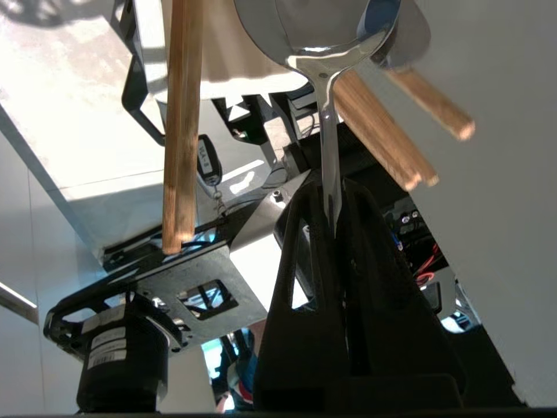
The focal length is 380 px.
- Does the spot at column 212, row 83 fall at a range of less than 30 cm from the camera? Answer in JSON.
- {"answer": true}
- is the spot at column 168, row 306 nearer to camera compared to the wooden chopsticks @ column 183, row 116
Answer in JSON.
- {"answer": false}
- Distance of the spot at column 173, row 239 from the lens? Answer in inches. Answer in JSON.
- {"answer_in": 5.9}
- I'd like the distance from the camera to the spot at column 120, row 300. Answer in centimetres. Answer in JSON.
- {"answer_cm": 42.9}
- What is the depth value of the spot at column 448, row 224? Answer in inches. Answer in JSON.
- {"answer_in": 6.5}
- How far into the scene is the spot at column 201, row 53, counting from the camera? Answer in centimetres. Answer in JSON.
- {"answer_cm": 15.9}
